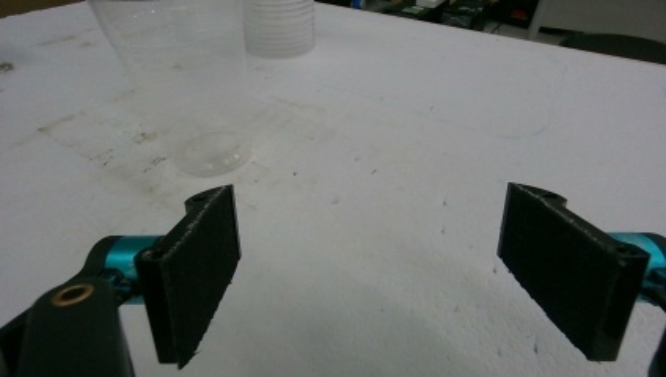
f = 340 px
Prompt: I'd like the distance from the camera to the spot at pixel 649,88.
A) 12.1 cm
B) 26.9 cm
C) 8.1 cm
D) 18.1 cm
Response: B

